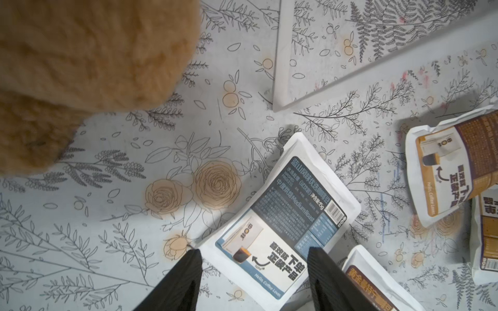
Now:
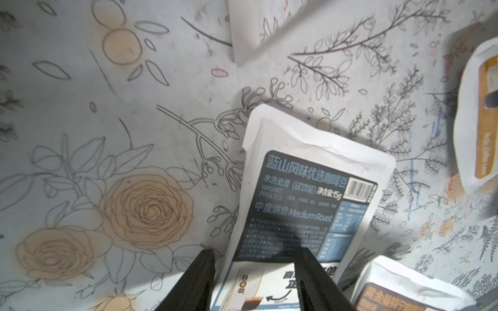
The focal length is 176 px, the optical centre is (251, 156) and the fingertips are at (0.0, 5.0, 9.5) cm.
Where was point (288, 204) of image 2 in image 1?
[293, 191]
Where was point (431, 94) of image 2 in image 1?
[390, 152]
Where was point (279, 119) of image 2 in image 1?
[304, 143]
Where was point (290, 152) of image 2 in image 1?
[305, 163]
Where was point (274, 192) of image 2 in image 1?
[289, 179]
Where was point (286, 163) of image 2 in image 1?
[301, 167]
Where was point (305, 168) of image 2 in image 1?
[309, 176]
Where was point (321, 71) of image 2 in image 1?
[322, 126]
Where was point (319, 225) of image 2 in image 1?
[305, 219]
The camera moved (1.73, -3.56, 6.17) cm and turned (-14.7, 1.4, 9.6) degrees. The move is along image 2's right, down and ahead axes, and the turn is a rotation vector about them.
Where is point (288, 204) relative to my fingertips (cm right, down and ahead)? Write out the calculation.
In image 1: (293, 191)
Lens distortion: small
Without the rotation = (293, 191) rotated by (14.7, -1.4, -9.6) degrees = (289, 139)
Shift in y = 139 - 204 = -65 px
Pixels from centre = 139 - 156 = -17 px
Depth = (focal length * move down - pixels from centre * move ahead) / shift = (176 * (-3.56) - (-17) * 6.17) / (-65) = (-626.56 - (-104.89)) / (-65) = -521.67 / (-65) = 8.0 cm
Right of the camera ~ 1.6 cm
Down from the camera ~ 2.0 cm
From the fingertips = (right, down, depth) - fingertips = (1.6, 2.0, 8.0) - (0.0, 5.0, 9.5) = (1.6, -3.0, -1.5) cm
Between the fingers? no
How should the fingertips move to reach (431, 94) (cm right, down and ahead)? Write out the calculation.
In image 1: (390, 152)
Lens distortion: small
Without the rotation = (390, 152) rotated by (14.7, -1.4, -9.6) degrees = (384, 82)
Shift in x = 384 - 431 = -47 px
Pixels from centre = 384 - 251 = 133 px
Depth = (focal length * move right - pixels from centre * move ahead) / shift = (176 * 1.73 - 133 * 6.17) / (-47) = (304.48 - 820.61) / (-47) = -516.13 / (-47) = 11.0 cm
Right of the camera ~ 11.3 cm
Down from the camera ~ -3.7 cm
From the fingertips = (right, down, depth) - fingertips = (11.3, -3.7, 11.0) - (0.0, 5.0, 9.5) = (11.3, -8.7, 1.5) cm
Between the fingers? no
